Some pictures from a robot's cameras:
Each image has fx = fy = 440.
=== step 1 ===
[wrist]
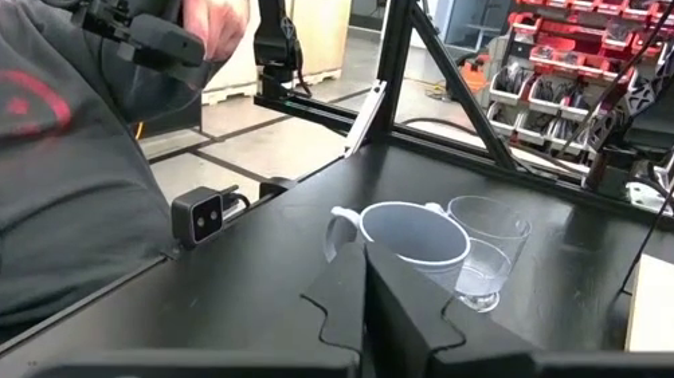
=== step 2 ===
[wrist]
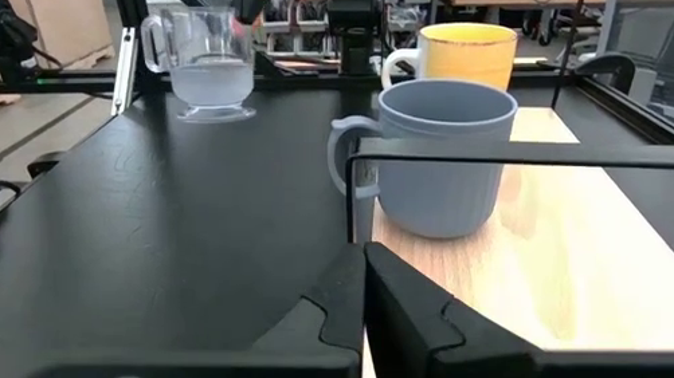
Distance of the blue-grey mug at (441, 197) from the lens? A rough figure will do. 28 cm
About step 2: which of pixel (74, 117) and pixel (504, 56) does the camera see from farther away pixel (74, 117)
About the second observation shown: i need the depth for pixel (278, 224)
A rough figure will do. 40 cm
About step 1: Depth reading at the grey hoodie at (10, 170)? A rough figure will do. 53 cm
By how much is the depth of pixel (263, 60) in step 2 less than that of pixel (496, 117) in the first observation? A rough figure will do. 159 cm
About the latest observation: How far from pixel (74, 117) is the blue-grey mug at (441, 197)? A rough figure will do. 340 cm
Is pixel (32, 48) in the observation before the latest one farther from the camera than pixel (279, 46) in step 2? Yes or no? no
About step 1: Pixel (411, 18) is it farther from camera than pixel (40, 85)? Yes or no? yes
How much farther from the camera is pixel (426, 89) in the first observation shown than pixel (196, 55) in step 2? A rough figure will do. 306 cm
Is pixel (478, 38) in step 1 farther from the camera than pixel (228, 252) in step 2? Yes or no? yes
